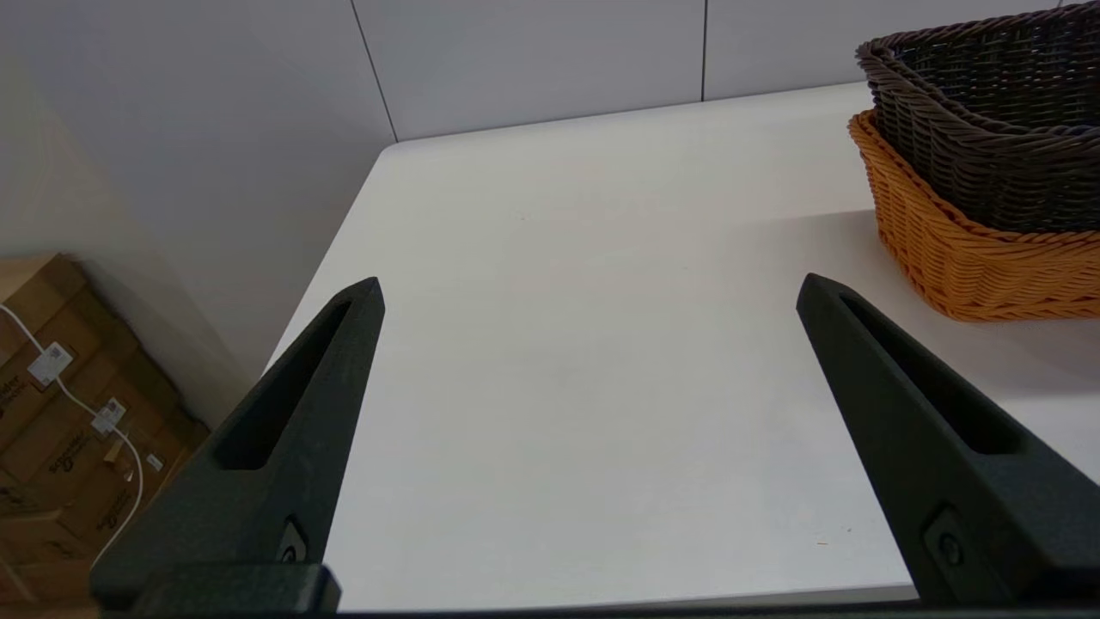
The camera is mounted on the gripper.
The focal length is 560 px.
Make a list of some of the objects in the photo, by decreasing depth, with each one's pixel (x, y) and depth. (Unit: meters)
- brown cardboard box: [182, 426]; 1.117 m
- brown cardboard box: [159, 453]; 1.051 m
- brown cardboard box: [147, 395]; 1.028 m
- brown cardboard box: [67, 579]; 0.948 m
- brown cardboard box: [82, 325]; 0.898 m
- brown cardboard box: [59, 448]; 0.852 m
- brown cardboard box: [35, 288]; 0.824 m
- dark brown wicker basket: [1000, 116]; 0.445 m
- orange wicker basket: [967, 270]; 0.335 m

